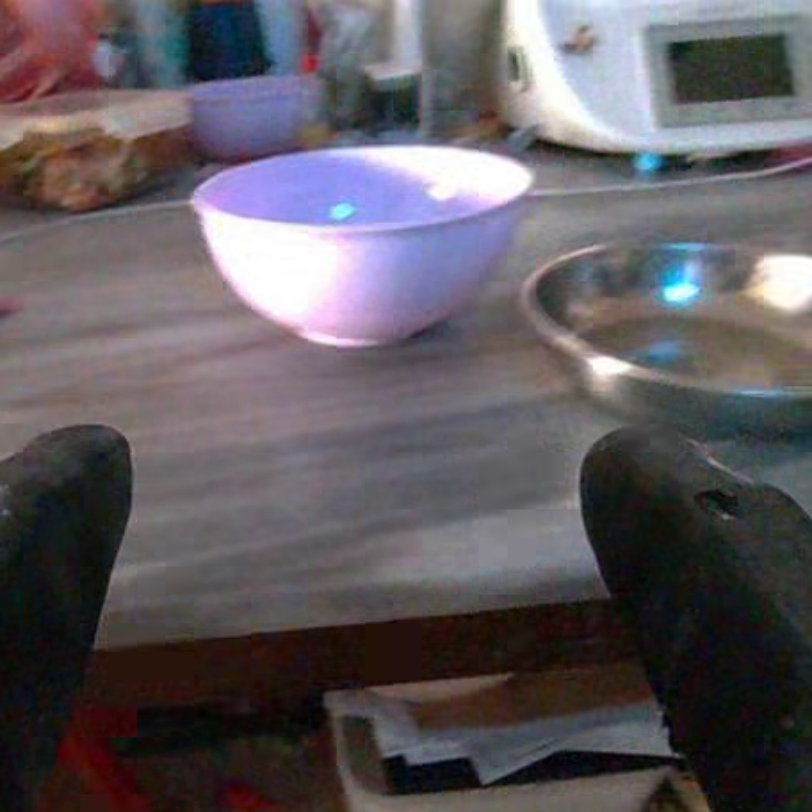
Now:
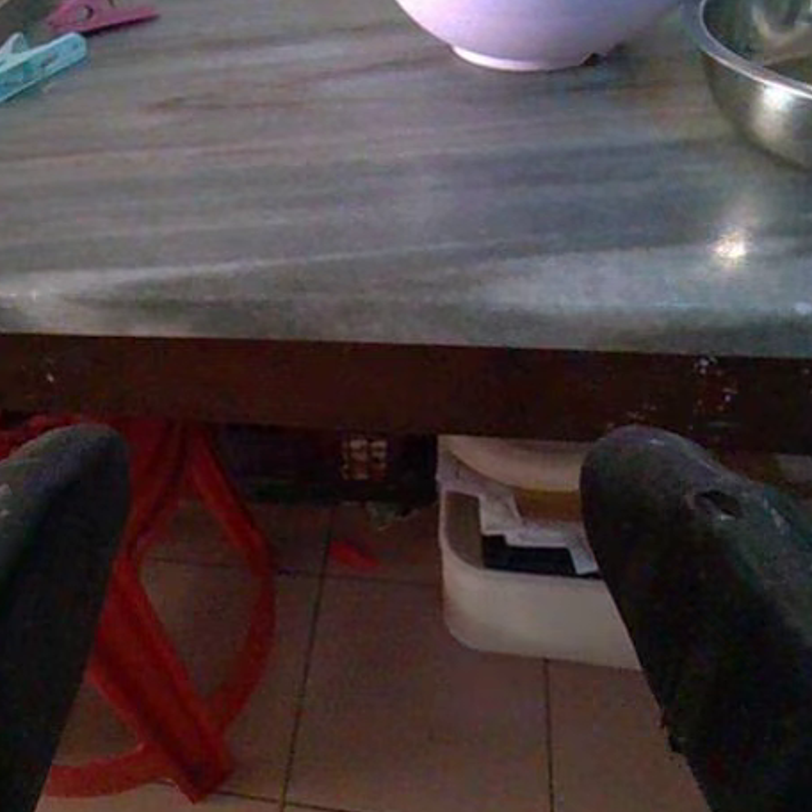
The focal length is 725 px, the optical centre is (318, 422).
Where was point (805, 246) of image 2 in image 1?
hidden
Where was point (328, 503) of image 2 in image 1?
[215, 745]
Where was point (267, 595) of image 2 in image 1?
out of view
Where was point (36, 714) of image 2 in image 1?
on the gripper
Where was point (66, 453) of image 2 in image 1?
on the gripper
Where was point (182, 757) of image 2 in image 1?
out of view
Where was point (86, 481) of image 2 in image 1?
on the gripper
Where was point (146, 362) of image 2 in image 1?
hidden
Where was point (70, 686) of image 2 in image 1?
on the gripper
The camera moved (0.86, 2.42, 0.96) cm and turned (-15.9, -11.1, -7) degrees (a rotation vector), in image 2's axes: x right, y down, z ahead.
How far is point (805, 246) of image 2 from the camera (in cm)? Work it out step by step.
In image 1: hidden, so can't triangulate
Estimated depth ≈ 18.9 cm
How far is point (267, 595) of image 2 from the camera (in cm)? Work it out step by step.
In image 1: out of view, so can't triangulate
Estimated depth ≈ 84.4 cm
